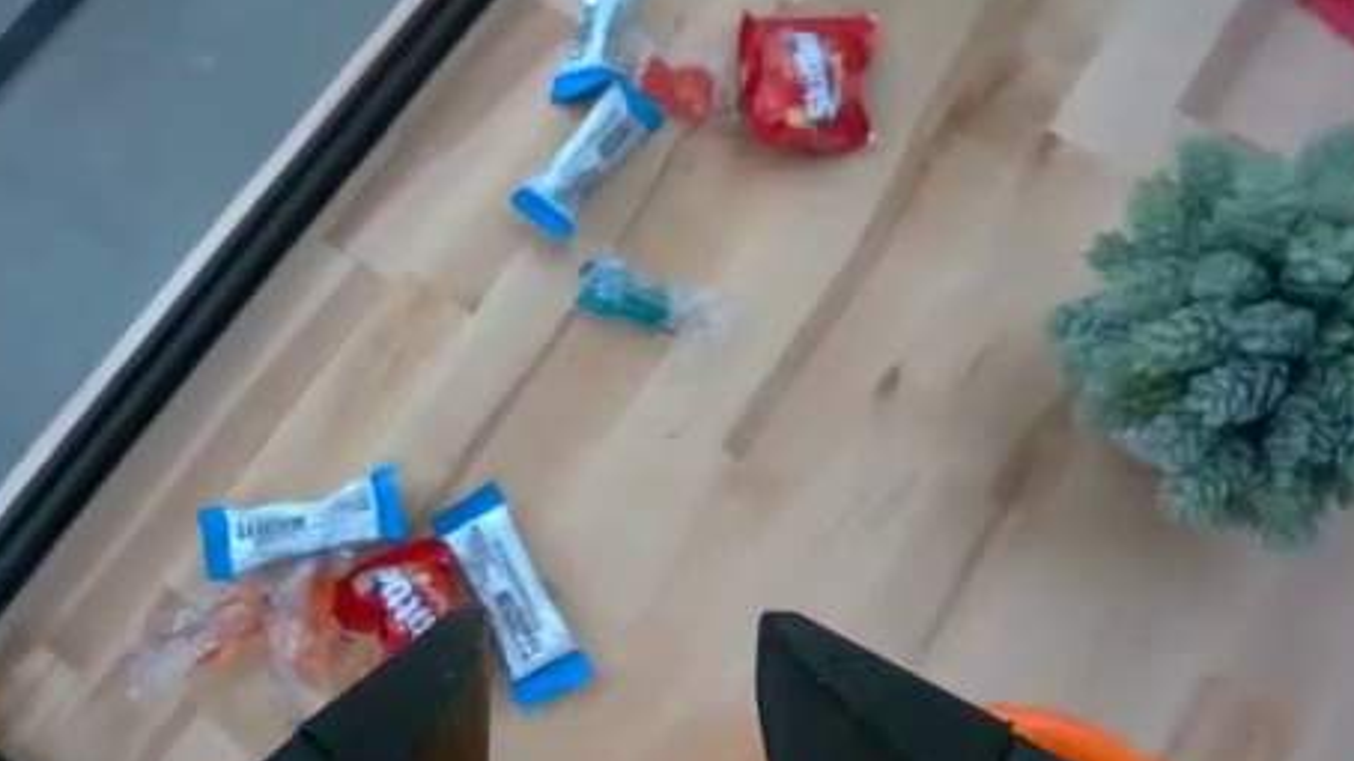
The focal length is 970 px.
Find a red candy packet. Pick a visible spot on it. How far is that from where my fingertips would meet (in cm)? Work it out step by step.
Where the fingertips would meet: pixel (629, 653), depth: about 11.0 cm
Red candy packet: pixel (806, 55), depth: about 46.6 cm
Ahead = object depth - fingertip depth = 46.6 - 11.0 = 35.6 cm
Right of the fingertips: about 11.9 cm
Down from the fingertips: about -22.7 cm
Distance = sqrt(ahead^2 + right^2 + down^2) = sqrt(35.6^2 + 11.9^2 + (-22.7)^2) = 43.9 cm
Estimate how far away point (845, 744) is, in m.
0.082
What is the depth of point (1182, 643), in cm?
40.3
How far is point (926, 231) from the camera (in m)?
0.456
